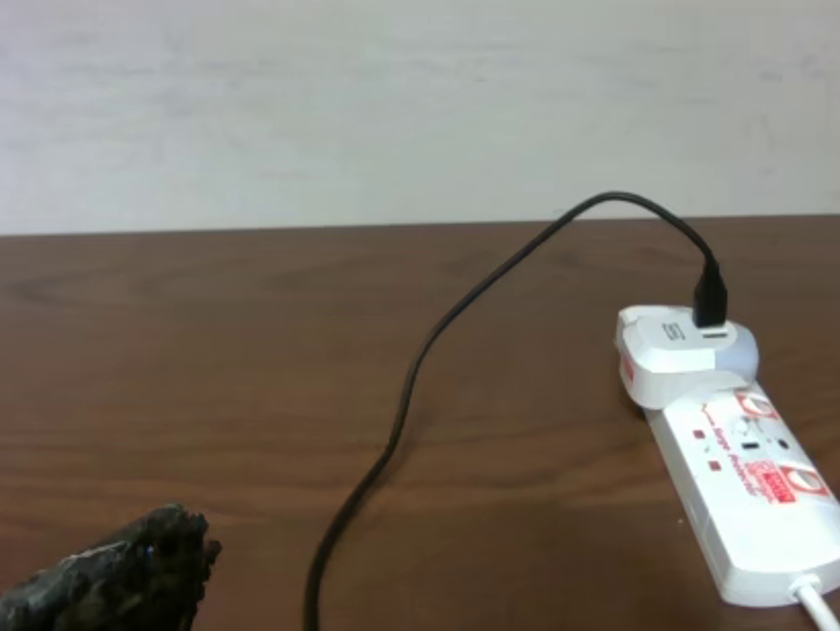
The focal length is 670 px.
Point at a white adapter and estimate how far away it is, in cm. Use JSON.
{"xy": [773, 525], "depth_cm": 28.2}
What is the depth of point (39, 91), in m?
0.533
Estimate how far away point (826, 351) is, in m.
0.447
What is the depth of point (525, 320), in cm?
47.6
